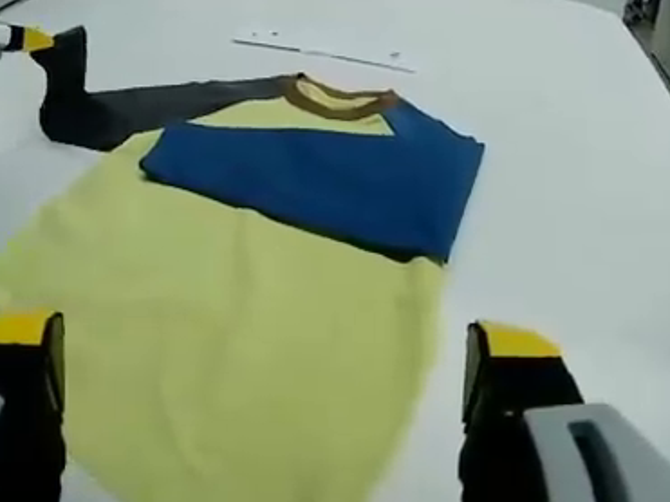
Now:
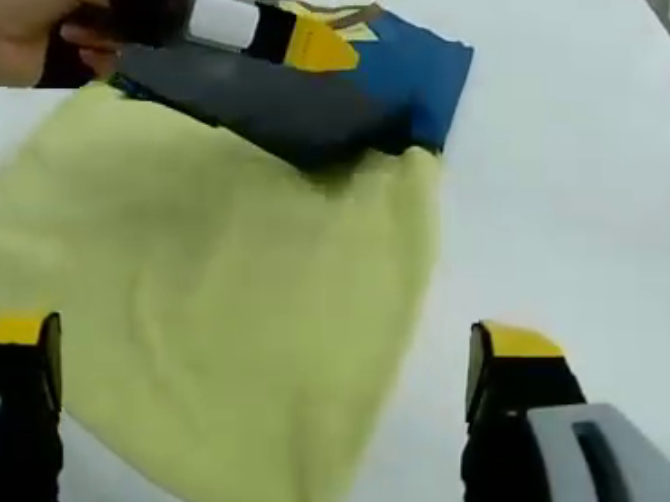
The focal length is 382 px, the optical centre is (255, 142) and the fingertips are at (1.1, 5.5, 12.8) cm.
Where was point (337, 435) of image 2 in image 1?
[342, 501]
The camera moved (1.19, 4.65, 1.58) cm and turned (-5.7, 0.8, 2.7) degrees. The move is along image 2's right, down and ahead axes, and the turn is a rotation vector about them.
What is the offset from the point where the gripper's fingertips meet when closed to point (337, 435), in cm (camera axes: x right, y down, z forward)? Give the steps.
In image 1: (342, 501)
Lens distortion: too large to triangulate
Depth by eye ≈ 12.8 cm
Right of the camera ≈ 3.6 cm
Down from the camera ≈ 12.8 cm
From the fingertips = (right, down, depth) − fingertips = (3.6, 12.8, 12.8) − (1.1, 5.5, 12.8) = (2.5, 7.3, 0.0) cm
Would the fingertips close on that exact spot? no
